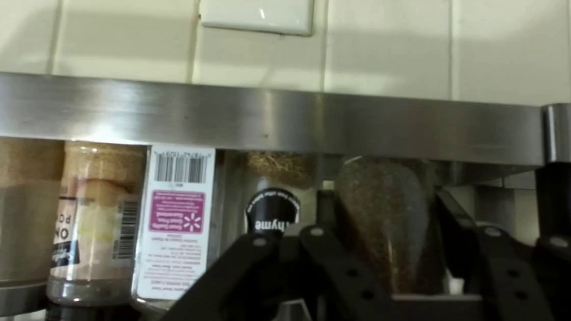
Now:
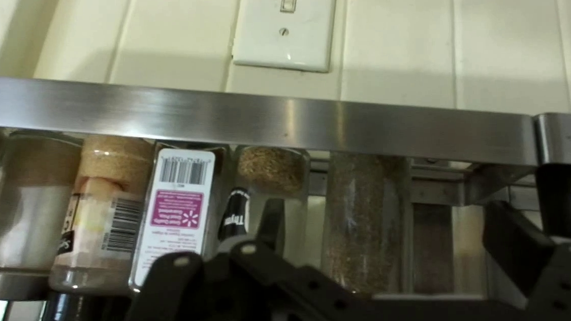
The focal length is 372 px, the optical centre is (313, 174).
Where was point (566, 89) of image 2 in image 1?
[568, 56]
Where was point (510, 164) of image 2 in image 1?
[513, 164]
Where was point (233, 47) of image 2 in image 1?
[201, 4]
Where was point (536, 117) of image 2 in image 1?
[545, 108]
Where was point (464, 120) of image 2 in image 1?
[465, 113]
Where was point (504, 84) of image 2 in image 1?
[504, 48]
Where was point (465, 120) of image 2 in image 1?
[467, 114]
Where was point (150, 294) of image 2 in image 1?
on the gripper
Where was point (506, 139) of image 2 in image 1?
[510, 136]
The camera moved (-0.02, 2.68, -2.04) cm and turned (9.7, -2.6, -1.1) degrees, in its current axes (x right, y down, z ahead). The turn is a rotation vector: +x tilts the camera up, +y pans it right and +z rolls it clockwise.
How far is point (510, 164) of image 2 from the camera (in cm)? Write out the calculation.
In image 1: (513, 164)
Lens distortion: small
With the camera's turn undone = (513, 164) rotated by (-9.7, 2.6, 1.1) degrees = (537, 232)
Parallax in y = 232 − 164 = 68 px
Pixels from centre = 232 − 174 = 58 px
Depth = (focal length × move down − pixels from centre × move ahead) / parallax = (372 × 2.68 − 58 × (-2.04)) / 68 = (996.96 − (-118.32)) / 68 = 1115.28 / 68 = 16.4 cm
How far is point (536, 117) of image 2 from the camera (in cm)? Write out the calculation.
In image 1: (545, 108)
Lens distortion: small
With the camera's turn undone = (545, 108) rotated by (-9.7, 2.6, 1.1) degrees = (566, 175)
Parallax in y = 175 − 117 = 58 px
Pixels from centre = 175 − 174 = 1 px
Depth = (focal length × move down − pixels from centre × move ahead) / parallax = (372 × 2.68 − 1 × (-2.04)) / 58 = (996.96 − (-2.04)) / 58 = 999 / 58 = 17.2 cm
